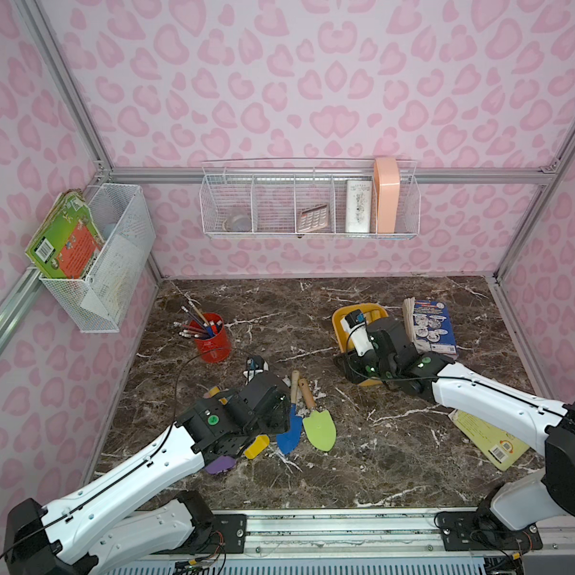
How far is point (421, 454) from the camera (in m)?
0.857
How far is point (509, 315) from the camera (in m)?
1.154
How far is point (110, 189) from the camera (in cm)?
91.7
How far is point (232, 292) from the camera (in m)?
1.201
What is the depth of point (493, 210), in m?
1.087
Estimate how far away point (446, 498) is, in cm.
79.8
